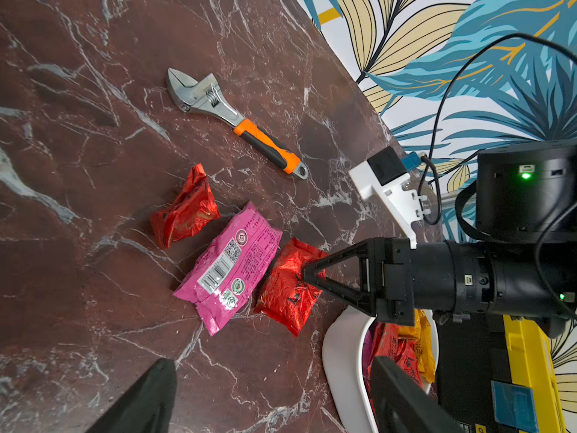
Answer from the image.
wrist-cam gripper alignment to the orange-handled wrench at 236,120 ... left: 4.0 cm and up: 5.7 cm
end effector to the orange-handled wrench at 236,120 axial ... 24.7 cm
